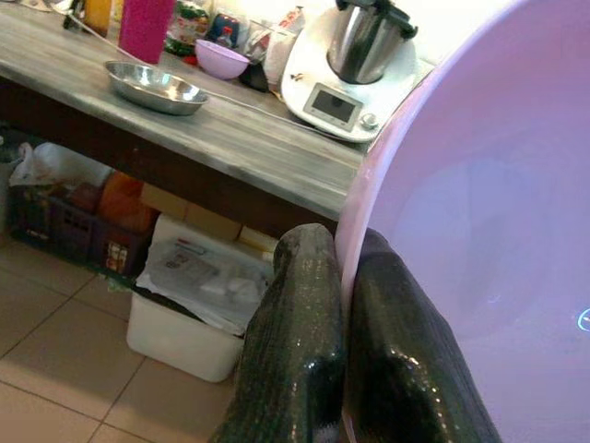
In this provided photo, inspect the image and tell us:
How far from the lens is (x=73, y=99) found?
48.5 centimetres

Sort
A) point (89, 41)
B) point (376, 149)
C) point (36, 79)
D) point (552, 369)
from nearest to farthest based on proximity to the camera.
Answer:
point (376, 149), point (552, 369), point (36, 79), point (89, 41)

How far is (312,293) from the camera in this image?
64 mm

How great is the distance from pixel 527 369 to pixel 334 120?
2.478 feet

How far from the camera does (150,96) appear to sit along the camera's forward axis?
1.709 ft

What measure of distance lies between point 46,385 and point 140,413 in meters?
0.221

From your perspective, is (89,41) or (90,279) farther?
(90,279)

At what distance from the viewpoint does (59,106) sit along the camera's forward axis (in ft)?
1.616

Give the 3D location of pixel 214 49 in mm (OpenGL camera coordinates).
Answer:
(-212, 434, -974)

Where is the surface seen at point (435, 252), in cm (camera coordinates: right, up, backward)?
(4.6, -1.2, -12.5)

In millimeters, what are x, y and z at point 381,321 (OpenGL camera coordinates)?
(14, -17, -61)

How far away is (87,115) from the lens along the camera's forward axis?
1.613ft

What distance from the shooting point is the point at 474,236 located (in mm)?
129

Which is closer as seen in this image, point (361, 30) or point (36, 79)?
point (36, 79)

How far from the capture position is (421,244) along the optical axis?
0.122 meters

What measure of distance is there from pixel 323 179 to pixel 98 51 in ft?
1.734

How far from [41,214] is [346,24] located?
1.032 m

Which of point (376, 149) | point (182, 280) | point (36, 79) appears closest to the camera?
point (376, 149)

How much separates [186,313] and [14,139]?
700mm

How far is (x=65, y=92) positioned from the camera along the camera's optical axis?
0.486 m

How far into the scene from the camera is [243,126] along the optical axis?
2.172ft

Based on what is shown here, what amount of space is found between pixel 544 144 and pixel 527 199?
0.062ft

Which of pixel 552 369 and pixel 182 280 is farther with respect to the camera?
pixel 182 280
